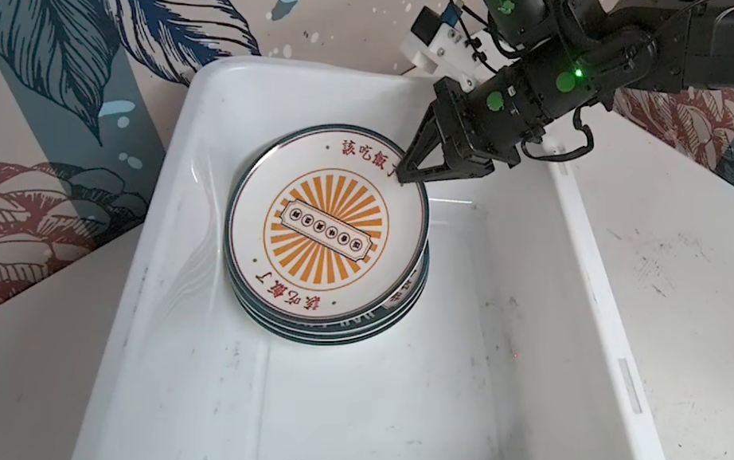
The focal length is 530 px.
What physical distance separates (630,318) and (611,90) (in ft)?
0.903

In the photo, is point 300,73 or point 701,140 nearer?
point 300,73

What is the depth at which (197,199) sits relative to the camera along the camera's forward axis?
0.453 metres

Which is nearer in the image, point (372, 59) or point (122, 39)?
point (122, 39)

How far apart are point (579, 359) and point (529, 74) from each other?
0.212 metres

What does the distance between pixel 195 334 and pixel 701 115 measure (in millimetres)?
714

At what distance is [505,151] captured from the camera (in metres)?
0.455

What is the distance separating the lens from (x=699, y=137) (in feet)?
2.412

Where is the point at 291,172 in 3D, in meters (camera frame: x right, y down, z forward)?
(-0.062, -0.050, 0.543)

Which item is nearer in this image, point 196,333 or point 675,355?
point 196,333

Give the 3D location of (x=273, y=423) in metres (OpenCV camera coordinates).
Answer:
(-0.067, 0.144, 0.468)

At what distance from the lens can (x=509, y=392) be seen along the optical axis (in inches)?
18.76

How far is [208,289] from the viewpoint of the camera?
49.0 cm

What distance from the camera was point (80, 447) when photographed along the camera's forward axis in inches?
12.53

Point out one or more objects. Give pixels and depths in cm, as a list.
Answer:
- plastic bin (630, 394): 32.3 cm

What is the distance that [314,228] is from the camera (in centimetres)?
52.9

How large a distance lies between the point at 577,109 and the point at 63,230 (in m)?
0.462

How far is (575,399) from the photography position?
0.380 meters
